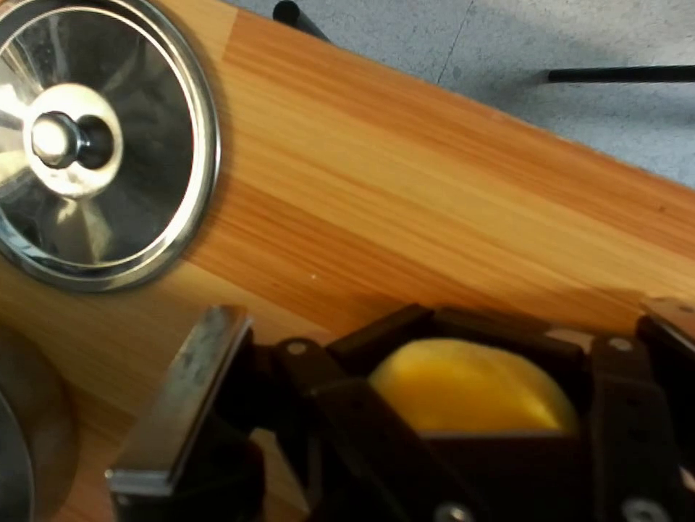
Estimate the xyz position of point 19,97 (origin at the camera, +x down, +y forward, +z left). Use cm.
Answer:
(-5.6, 17.9, 11.2)

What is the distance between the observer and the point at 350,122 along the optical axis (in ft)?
0.543

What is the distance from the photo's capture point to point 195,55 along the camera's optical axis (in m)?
0.166

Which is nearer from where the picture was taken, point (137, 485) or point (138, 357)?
point (137, 485)

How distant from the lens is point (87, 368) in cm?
19.8

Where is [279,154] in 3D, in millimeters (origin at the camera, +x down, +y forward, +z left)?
(-34, 171, 22)

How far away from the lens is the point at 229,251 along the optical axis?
17.9cm

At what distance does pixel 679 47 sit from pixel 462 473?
811mm

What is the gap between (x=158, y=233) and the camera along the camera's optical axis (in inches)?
6.94

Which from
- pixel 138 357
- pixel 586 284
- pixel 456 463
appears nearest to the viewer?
pixel 456 463

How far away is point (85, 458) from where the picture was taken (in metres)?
0.203

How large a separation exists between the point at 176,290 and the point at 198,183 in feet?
0.132

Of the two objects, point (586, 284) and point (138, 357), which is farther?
point (138, 357)

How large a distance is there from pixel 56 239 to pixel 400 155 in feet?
0.403

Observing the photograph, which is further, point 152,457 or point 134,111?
point 134,111

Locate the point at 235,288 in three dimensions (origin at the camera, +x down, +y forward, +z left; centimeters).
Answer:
(0.9, 18.1, 3.8)

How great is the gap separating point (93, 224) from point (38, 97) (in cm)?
4.6

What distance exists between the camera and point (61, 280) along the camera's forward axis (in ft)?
0.613

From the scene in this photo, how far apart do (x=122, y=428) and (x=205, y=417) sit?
124mm

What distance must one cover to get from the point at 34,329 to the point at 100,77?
98 millimetres

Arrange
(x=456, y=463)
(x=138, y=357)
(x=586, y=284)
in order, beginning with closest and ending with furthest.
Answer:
(x=456, y=463)
(x=586, y=284)
(x=138, y=357)

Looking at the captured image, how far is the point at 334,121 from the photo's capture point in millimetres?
167

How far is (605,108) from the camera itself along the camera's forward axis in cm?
72.5
